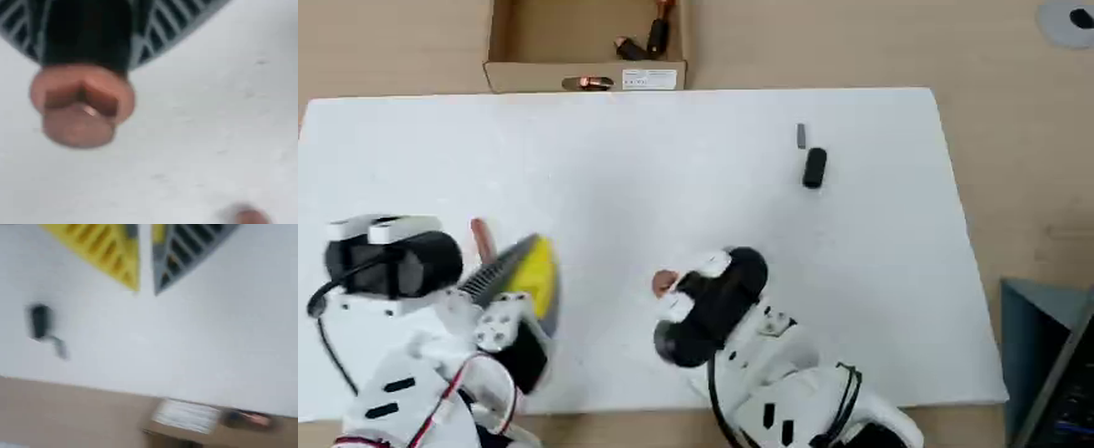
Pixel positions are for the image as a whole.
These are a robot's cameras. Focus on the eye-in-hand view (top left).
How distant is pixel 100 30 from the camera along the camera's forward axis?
0.056m

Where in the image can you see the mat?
(190, 171)

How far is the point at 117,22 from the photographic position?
59 millimetres

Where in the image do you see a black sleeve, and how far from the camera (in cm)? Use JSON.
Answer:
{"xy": [88, 27], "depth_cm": 5.6}

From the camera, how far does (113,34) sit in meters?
0.058

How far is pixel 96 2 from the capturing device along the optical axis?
0.192 ft

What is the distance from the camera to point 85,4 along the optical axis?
5.8cm
